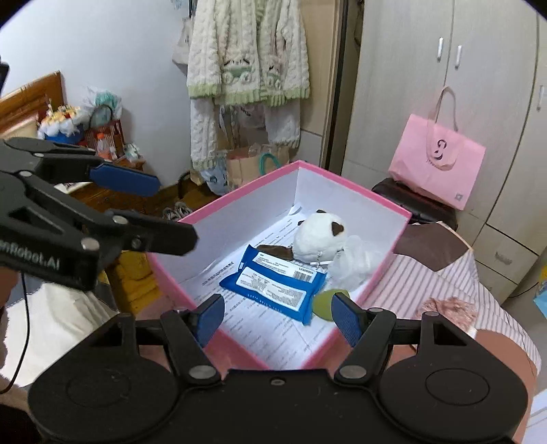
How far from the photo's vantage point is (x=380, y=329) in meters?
0.080

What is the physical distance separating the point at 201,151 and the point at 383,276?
0.915 metres

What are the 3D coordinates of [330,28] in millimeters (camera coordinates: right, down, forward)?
(241, -969, 832)

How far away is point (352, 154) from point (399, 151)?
0.279m

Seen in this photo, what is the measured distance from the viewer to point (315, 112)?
1.153 metres

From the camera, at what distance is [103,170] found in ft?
0.461

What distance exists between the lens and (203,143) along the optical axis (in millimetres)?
992

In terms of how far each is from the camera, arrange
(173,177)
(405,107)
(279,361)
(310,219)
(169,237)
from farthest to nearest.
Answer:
1. (173,177)
2. (405,107)
3. (310,219)
4. (279,361)
5. (169,237)

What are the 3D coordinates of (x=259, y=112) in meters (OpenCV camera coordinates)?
(-0.098, -0.721, 1.281)

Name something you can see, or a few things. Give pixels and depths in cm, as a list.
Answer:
- pink box (236, 345): 18.1 cm
- blue packet (277, 281): 33.3 cm

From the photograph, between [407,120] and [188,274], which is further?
[407,120]

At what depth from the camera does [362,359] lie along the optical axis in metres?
0.061

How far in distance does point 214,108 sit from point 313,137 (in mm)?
548

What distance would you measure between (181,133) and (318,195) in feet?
4.543

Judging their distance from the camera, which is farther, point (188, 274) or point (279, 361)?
point (188, 274)

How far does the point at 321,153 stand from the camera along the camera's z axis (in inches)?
50.07

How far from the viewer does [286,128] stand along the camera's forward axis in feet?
3.973

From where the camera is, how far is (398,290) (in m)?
0.360
